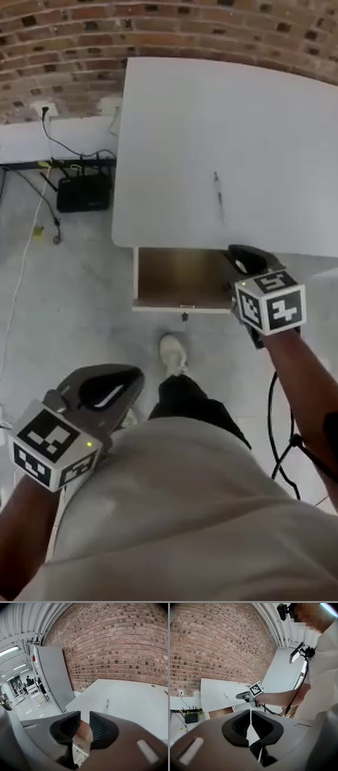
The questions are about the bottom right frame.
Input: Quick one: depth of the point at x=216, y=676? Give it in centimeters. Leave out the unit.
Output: 71.9
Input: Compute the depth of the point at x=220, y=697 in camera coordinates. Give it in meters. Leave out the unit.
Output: 0.442
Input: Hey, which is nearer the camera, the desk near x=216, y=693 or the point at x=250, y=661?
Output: desk near x=216, y=693
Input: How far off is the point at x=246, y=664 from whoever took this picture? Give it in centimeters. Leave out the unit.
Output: 109.7
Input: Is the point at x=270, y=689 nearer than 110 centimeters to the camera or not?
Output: No
